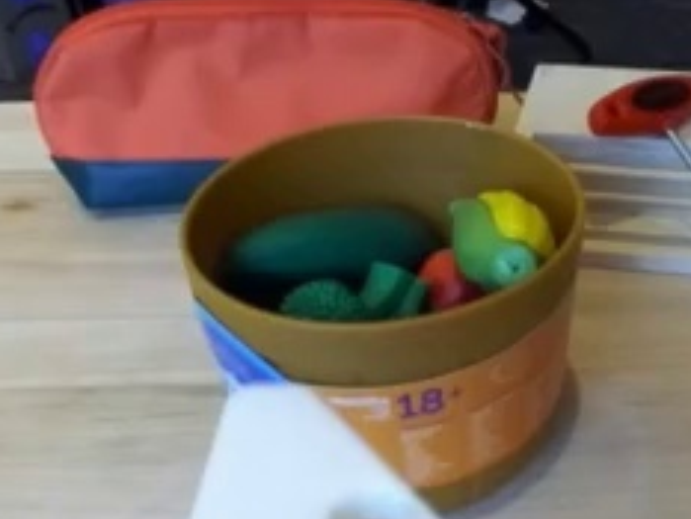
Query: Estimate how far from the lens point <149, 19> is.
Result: 21.7 in
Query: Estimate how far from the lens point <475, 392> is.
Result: 13.5 in
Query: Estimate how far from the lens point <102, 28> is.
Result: 21.8 in
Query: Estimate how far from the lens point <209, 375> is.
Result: 18.3 in
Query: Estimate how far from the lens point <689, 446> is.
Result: 15.6 in
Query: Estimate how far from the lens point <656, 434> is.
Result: 15.9 in
